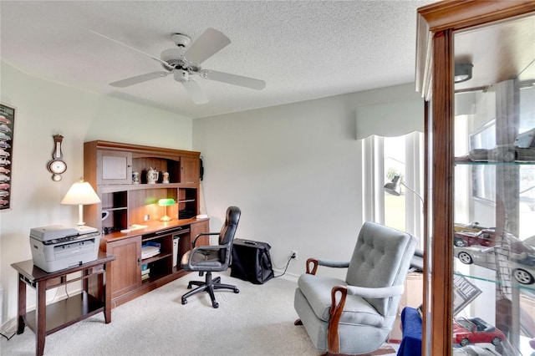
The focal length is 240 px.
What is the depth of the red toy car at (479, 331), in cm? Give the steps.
Edges: (452, 335), (504, 335)
True span: about 20.2 cm
Span in pixels = 504 - 452 = 52 px
Distance = focal length * true span / span in pixels = 240 * 20.2 / 52 = 93.2 cm
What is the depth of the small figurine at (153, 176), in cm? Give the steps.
Edges: (151, 167), (151, 184)
True span: about 23.5 cm
Span in pixels = 184 - 167 = 17 px
Distance = focal length * true span / span in pixels = 240 * 23.5 / 17 = 331.8 cm
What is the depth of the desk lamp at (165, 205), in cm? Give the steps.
Edges: (166, 198), (166, 221)
True span: about 33.5 cm
Span in pixels = 221 - 198 = 23 px
Distance = focal length * true span / span in pixels = 240 * 33.5 / 23 = 349.6 cm
